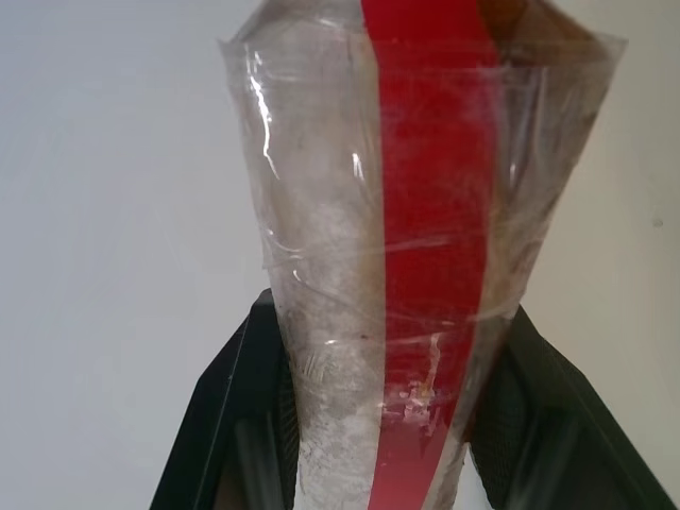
Quick one: depth of the spot at pixel 436,449 in cm? Digits only.
Answer:
7.2
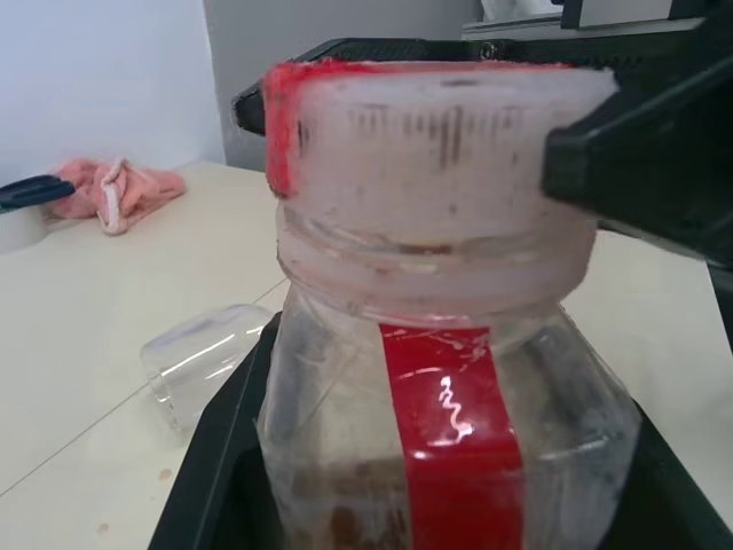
Quick one: depth of the spot at pixel 253,419 in cm? Digits only.
Answer:
6.2
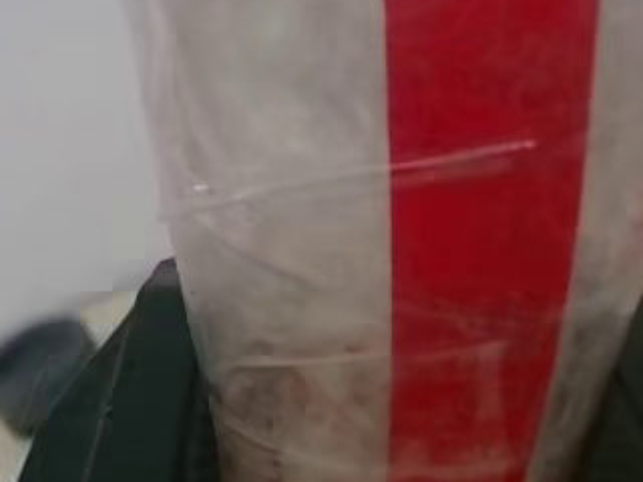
Quick one: depth of the spot at pixel 9,376 in cm? Digits only.
Answer:
45.9
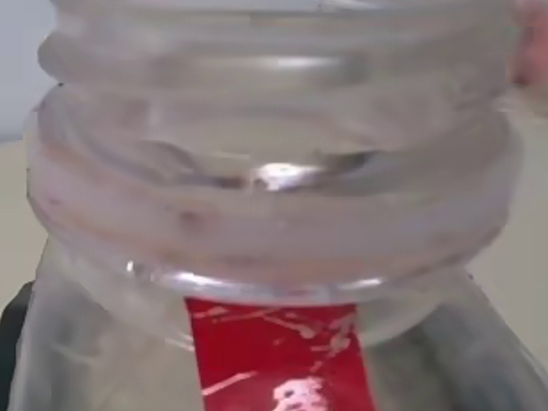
Quick one: depth of the spot at pixel 302,333 in cm? Digits only.
Answer:
6.6
